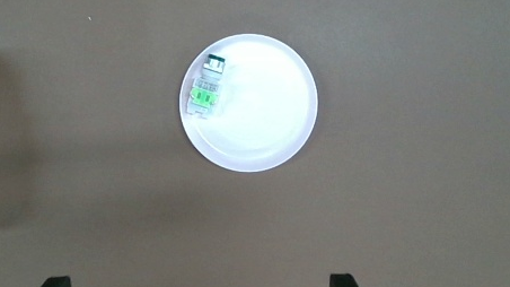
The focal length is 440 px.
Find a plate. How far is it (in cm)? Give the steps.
Location: (262, 121)
Opposite edges: (179, 102), (317, 102)
Size in pixels = 317 - 179 = 138 px
Physical size ~ 18.5 cm
Distance from the camera = focal length * physical size / size in pixels = 440 * 18.5 / 138 = 59.0 cm
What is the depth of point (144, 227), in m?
0.621
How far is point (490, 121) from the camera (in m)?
0.594
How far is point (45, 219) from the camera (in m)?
0.623
